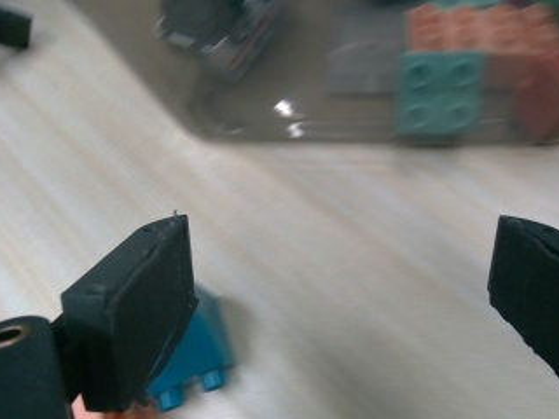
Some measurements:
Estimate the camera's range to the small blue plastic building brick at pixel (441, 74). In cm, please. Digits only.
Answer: 14.6
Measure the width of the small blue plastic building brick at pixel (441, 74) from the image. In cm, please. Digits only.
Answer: 3.0
